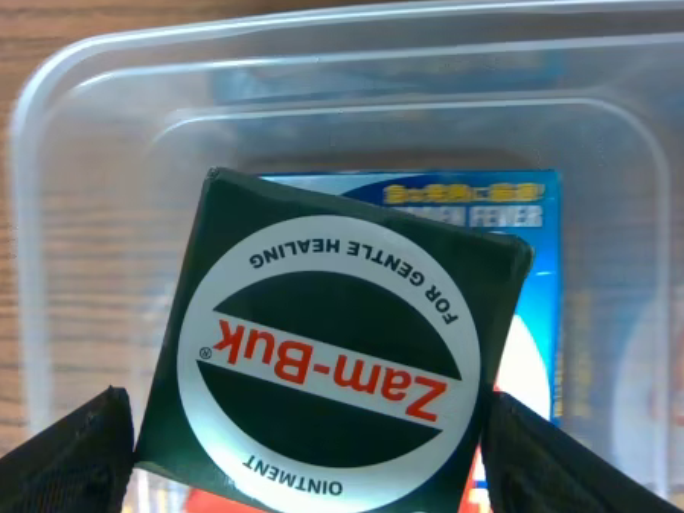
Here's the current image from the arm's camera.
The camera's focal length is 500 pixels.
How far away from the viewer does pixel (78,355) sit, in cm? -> I'd say 18.8 cm.
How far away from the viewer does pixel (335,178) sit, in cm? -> I'd say 15.2 cm.
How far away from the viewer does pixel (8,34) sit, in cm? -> I'd say 17.7 cm.
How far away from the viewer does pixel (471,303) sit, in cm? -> I'd say 9.1 cm.
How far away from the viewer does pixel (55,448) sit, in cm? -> I'd say 6.6 cm.
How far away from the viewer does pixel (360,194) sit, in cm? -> I'd say 15.0 cm.
